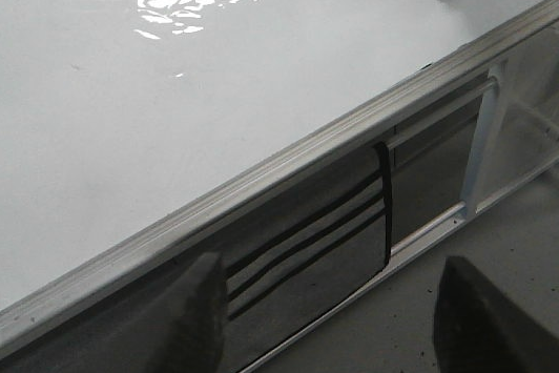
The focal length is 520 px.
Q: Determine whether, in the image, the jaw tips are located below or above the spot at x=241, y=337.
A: above
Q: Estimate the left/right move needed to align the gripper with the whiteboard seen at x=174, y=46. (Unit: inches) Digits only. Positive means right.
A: -3.5
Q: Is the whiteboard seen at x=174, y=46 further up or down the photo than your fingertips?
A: up
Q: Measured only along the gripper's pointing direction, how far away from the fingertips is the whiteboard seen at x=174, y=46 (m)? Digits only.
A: 0.211
